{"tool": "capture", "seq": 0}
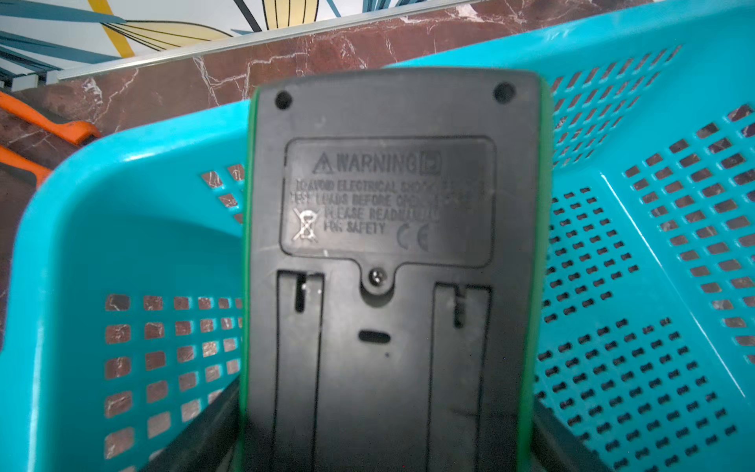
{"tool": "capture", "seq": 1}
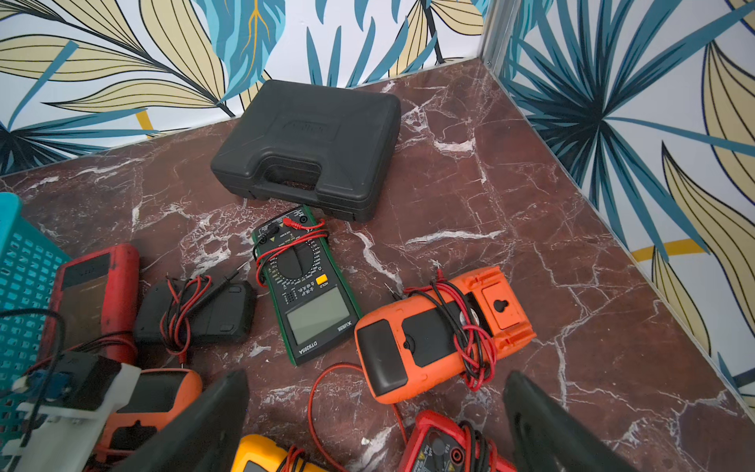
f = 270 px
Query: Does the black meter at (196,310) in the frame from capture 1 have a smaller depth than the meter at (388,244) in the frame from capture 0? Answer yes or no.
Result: no
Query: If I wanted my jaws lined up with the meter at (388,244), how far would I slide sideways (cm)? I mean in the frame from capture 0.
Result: right by 0.4 centimetres
